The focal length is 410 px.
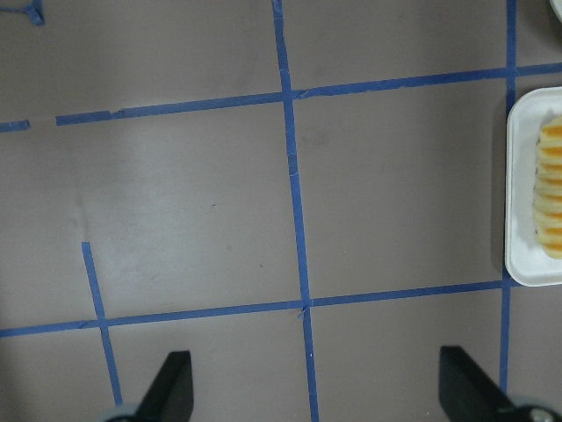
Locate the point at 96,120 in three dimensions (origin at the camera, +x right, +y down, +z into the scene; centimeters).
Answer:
(-19.8, -9.8, 43.3)

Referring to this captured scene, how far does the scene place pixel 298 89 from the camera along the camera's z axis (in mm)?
427

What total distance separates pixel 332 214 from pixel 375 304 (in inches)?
4.79

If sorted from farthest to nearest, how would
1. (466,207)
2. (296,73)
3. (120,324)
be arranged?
(120,324) → (466,207) → (296,73)

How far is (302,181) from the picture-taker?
1.473 ft

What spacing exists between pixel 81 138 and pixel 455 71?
402mm

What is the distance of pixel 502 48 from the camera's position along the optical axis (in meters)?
0.418

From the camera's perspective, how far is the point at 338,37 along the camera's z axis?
0.415m

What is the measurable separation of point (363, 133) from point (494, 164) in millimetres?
150

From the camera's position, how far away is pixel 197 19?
0.411 metres

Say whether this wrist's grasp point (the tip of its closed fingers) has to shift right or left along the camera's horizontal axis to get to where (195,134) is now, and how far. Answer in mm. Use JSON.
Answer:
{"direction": "left", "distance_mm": 105}

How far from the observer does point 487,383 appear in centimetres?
11.7

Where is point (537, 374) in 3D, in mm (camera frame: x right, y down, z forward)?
(318, 202, 504)

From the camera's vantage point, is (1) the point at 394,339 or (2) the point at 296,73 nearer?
(2) the point at 296,73

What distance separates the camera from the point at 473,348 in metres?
0.496

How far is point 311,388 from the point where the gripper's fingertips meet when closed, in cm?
38.4

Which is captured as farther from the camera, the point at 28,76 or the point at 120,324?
the point at 120,324

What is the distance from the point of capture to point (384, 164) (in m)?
0.445

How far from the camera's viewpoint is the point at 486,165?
0.445m

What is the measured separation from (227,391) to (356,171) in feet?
1.026

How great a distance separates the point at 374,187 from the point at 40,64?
0.376m

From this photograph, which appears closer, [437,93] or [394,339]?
[437,93]

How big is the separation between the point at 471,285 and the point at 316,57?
0.313 meters

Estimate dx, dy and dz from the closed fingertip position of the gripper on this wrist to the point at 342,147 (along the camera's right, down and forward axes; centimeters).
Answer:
(5.3, -12.8, 28.0)

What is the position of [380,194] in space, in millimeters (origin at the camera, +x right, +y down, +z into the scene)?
(109, -20, 453)

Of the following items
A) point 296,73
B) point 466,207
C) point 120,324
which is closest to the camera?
point 296,73

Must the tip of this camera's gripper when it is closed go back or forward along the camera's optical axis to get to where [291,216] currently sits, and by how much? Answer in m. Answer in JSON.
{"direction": "forward", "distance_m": 0.298}
